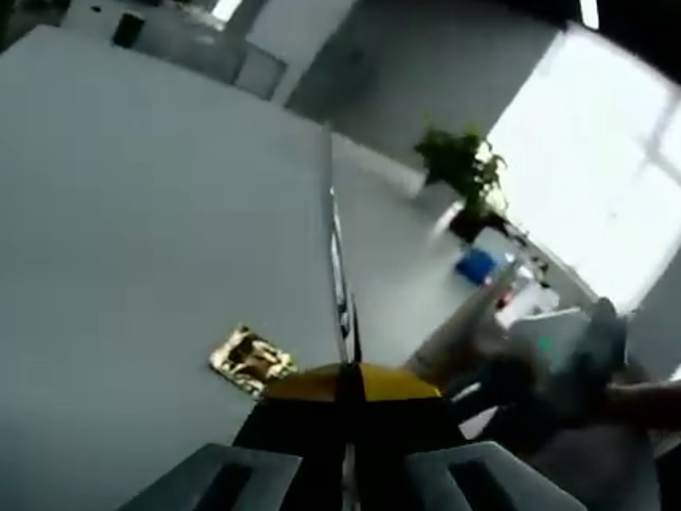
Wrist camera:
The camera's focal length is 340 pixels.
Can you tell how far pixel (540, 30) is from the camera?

198.9 cm.

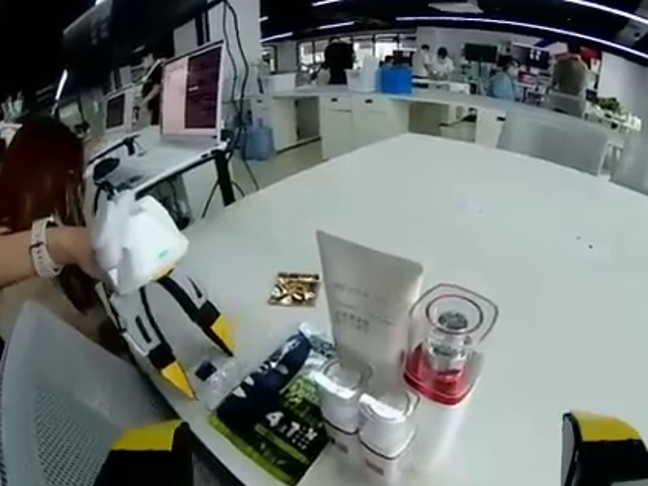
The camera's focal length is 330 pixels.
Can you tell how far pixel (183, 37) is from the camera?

381.4 cm.

